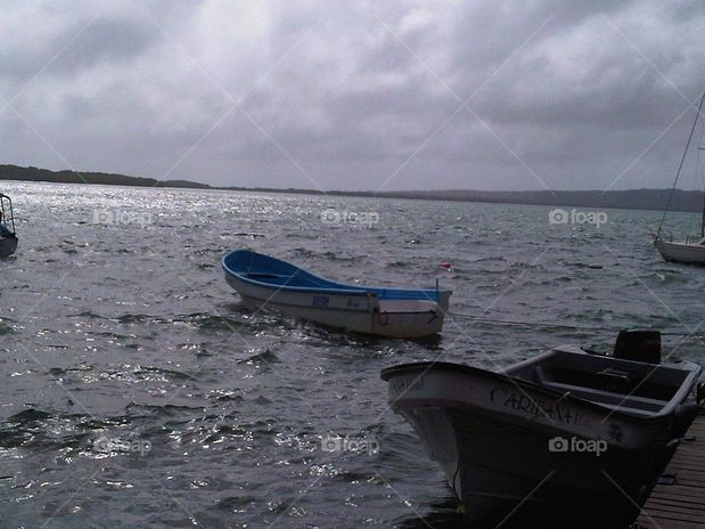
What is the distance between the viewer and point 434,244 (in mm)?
71985

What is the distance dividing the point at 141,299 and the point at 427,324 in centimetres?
1061

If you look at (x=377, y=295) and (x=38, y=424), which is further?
(x=377, y=295)

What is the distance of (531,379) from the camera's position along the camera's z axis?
40.6 ft

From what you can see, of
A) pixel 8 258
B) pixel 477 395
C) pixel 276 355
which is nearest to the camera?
pixel 477 395

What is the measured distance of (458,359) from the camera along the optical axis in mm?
19808

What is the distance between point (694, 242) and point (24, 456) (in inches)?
2283

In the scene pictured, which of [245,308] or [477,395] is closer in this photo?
[477,395]

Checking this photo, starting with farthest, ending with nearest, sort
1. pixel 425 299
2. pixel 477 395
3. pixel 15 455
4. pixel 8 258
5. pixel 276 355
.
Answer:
pixel 8 258 → pixel 425 299 → pixel 276 355 → pixel 15 455 → pixel 477 395

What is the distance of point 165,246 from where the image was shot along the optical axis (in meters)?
55.9

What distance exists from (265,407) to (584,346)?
11.7m

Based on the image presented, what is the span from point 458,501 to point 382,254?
4732 centimetres

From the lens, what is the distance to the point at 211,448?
12192 millimetres

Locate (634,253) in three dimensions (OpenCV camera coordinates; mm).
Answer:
(23322, -861, 71501)

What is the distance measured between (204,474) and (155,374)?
6254 millimetres

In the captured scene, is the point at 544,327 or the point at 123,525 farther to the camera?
the point at 544,327

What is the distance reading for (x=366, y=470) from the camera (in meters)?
11.7

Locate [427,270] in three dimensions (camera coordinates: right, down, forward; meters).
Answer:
(4.11, 0.36, 47.05)

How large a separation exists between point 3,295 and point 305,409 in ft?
52.7

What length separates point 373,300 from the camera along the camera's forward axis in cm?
2263

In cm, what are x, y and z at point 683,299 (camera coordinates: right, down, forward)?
(1460, 155, 3816)

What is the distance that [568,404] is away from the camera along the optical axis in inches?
352

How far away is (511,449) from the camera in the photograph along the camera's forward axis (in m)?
9.36
